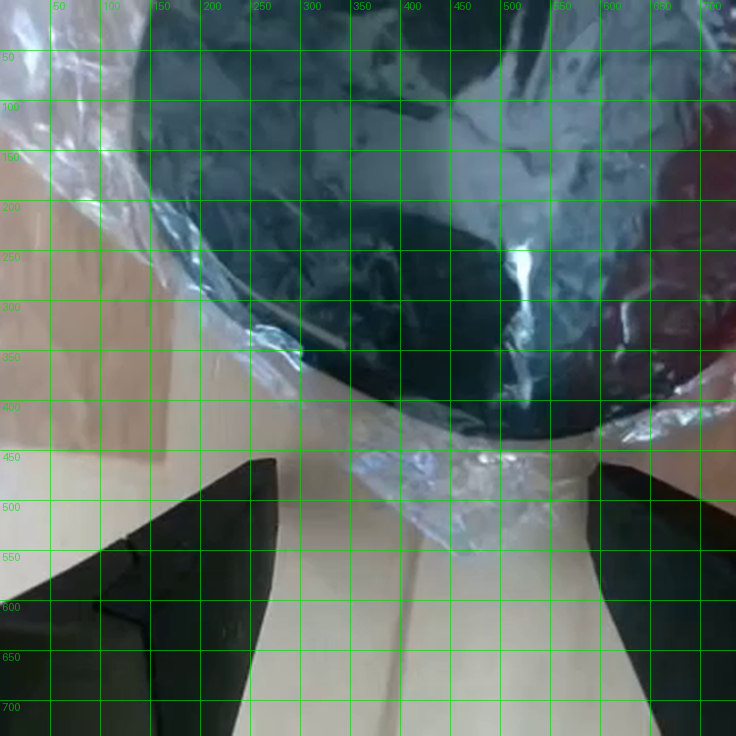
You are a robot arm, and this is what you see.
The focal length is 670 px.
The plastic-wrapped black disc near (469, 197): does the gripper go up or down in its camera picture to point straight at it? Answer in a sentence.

That's a move up.

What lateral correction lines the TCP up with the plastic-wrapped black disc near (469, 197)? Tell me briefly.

Best guess: 0.004 m right.

